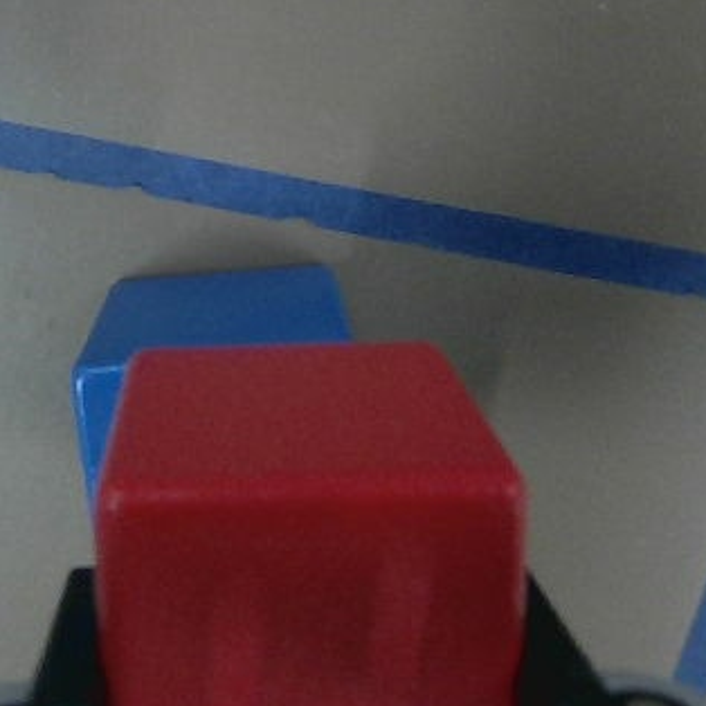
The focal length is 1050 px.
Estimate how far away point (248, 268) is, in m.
0.226
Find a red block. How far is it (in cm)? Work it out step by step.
Location: (311, 504)
Edges: (97, 564), (522, 564)
Span in pixels = 522 - 97 = 425 px
Actual span ≈ 5.0 cm
Distance = focal length * actual span / span in pixels = 1050 * 5.0 / 425 = 12.4 cm
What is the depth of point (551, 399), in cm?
23.2
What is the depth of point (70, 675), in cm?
12.5
